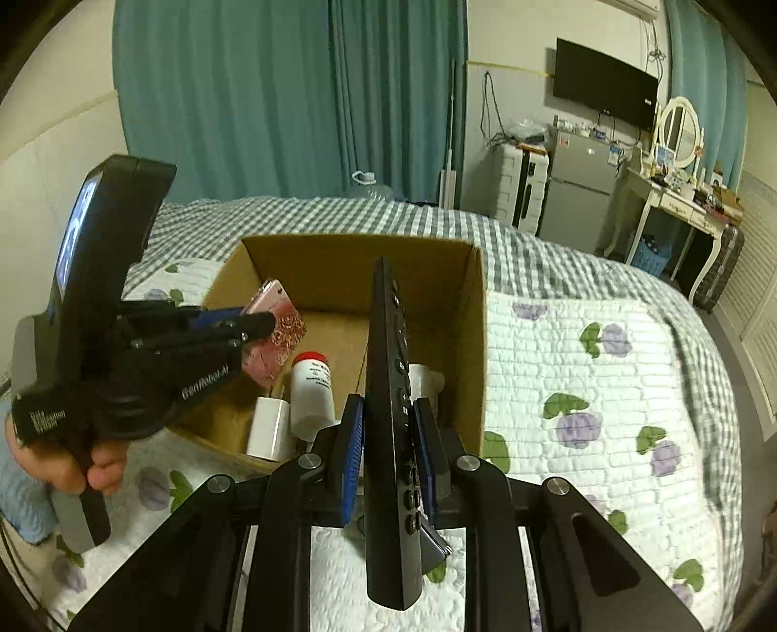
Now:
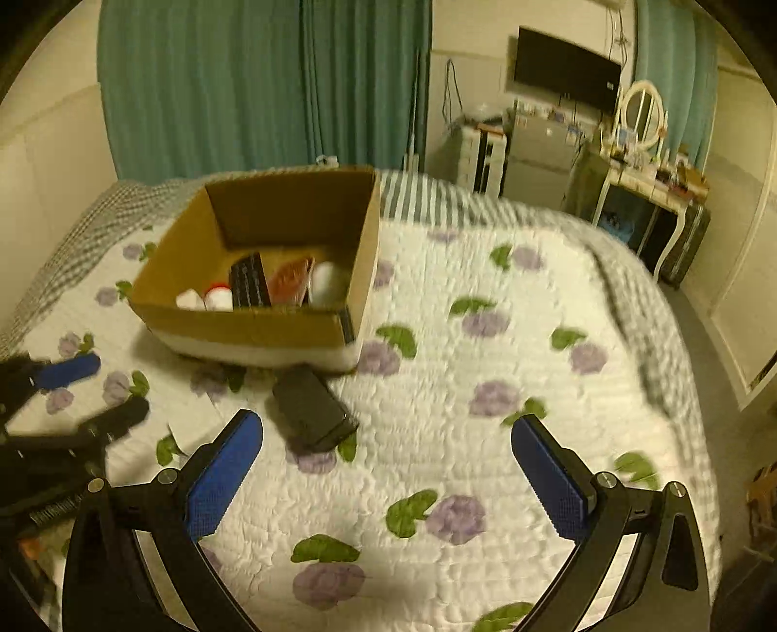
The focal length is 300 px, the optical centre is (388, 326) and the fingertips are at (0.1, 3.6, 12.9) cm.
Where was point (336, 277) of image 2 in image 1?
[429, 385]
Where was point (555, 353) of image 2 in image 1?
[639, 456]
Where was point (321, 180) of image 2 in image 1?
[403, 248]
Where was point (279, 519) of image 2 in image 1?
out of view
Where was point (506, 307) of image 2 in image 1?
[598, 405]
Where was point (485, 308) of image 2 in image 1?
[578, 409]
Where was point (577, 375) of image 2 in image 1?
[655, 479]
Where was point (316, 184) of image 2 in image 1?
[395, 251]
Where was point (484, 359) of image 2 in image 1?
[578, 471]
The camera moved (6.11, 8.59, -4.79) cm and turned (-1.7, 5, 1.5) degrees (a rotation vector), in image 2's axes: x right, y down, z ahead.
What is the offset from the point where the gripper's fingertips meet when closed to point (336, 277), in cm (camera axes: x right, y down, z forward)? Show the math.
In image 1: (429, 385)
Lens distortion: small
Corrected for the turn = (429, 385) rotated by (1.7, -5, -1.5) degrees = (404, 375)
Parallax in y = 375 − 277 = 98 px
Pixels from centre = 375 − 326 = 49 px
Depth = (focal length × move down − pixels from centre × move ahead) ÷ parallax = (300 × 8.59 − 49 × (-4.79)) ÷ 98 = (2577 − (-234.71)) ÷ 98 = 2811.71 ÷ 98 = 28.7 cm
Right of the camera = (x − centre x) × depth ÷ focal length = (336 − 388) × 28.7 ÷ 300 = -5.0 cm
Down from the camera = (y − centre y) × depth ÷ focal length = (277 − 326) × 28.7 ÷ 300 = -4.7 cm
Offset = (right, down, depth) − fingertips = (-5.0, -4.7, 28.7) − (0.1, 3.6, 12.9) = (-5.1, -8.3, 15.8) cm
Between the fingers? no
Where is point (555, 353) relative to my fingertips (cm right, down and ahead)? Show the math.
In image 1: (639, 456)
Lens distortion: too large to triangulate
Depth ≈ 26.0 cm
Right of the camera ≈ 16.3 cm
Down from the camera ≈ 2.6 cm
Offset = (right, down, depth) − fingertips = (16.3, 2.6, 26.0) − (0.1, 3.6, 12.9) = (16.2, -1.0, 13.1) cm
Between the fingers? no
